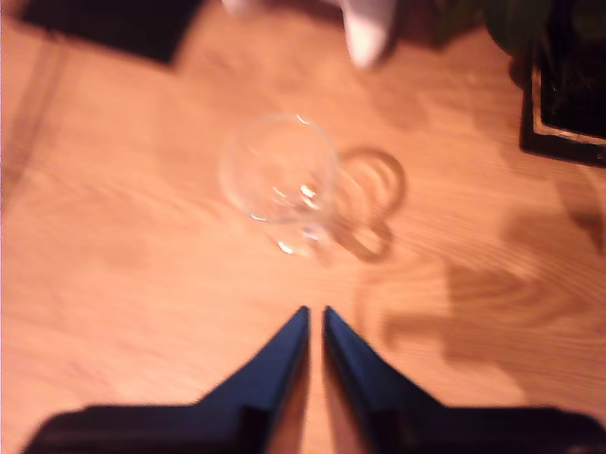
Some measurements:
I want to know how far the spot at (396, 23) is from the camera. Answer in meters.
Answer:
~0.38 meters
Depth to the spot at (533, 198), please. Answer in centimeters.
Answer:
~33 centimeters
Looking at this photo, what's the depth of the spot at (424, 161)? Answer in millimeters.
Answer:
~342 millimeters
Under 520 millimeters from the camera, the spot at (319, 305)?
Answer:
yep
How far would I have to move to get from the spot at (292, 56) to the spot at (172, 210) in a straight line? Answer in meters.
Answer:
~0.17 meters
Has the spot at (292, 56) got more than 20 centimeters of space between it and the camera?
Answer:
yep
